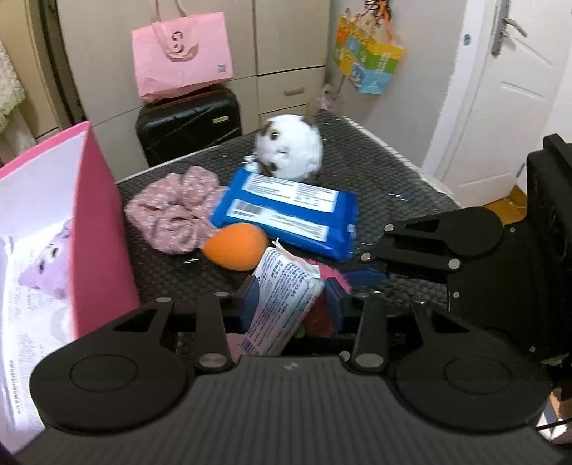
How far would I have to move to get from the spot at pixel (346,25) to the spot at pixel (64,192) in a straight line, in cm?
Roughly 94 cm in a straight line.
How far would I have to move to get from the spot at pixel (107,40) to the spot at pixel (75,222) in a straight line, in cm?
Roughly 89 cm in a straight line.
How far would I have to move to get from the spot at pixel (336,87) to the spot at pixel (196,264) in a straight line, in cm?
Roughly 113 cm in a straight line.
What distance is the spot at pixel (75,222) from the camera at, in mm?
It's 118 mm away.
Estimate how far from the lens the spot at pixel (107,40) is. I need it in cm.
Depth: 57 cm.
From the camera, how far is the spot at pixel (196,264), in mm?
About 228 mm from the camera.
